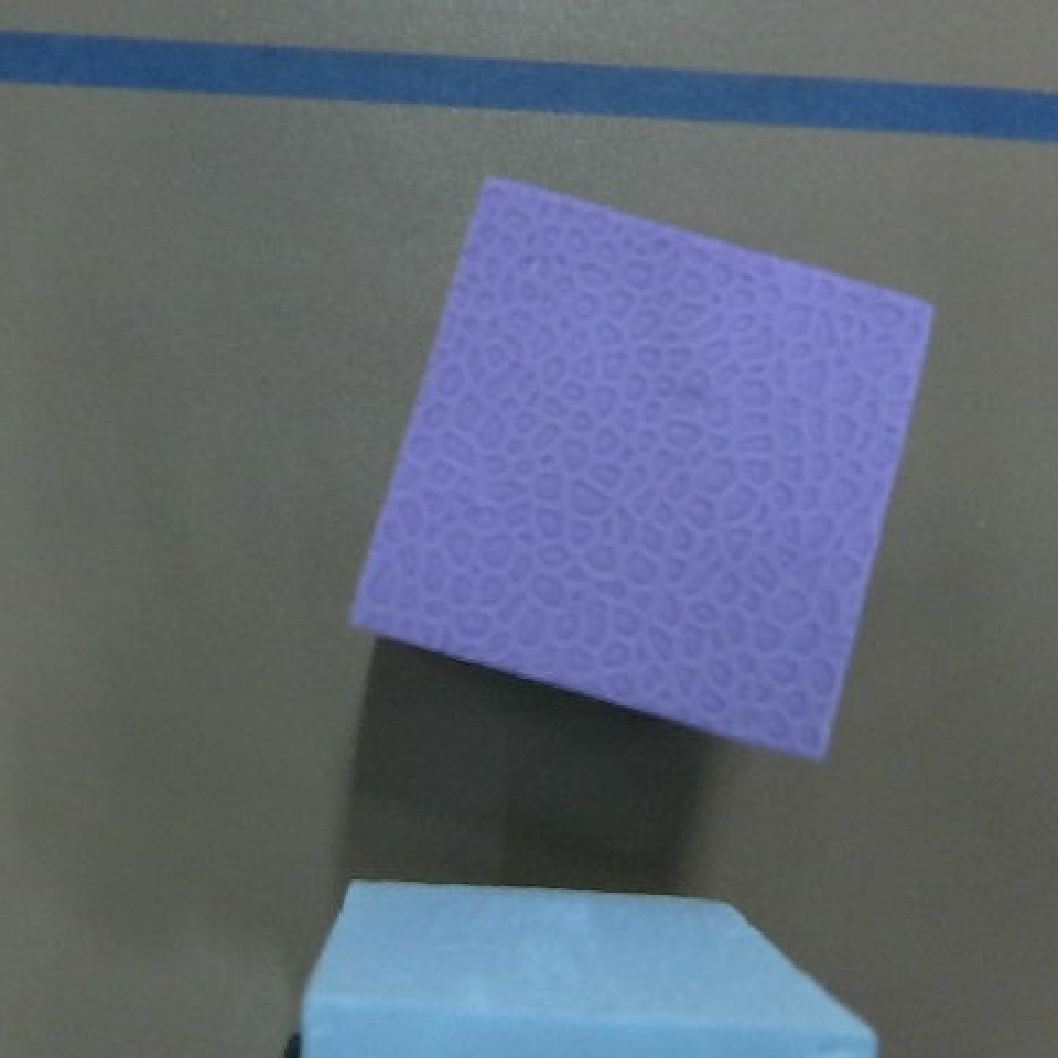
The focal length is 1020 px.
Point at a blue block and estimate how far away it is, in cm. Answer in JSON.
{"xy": [574, 979], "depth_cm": 11.4}
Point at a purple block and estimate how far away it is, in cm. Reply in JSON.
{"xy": [651, 463], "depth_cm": 12.7}
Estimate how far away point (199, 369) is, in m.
0.190
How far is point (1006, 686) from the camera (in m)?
0.187
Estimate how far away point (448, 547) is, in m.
0.126
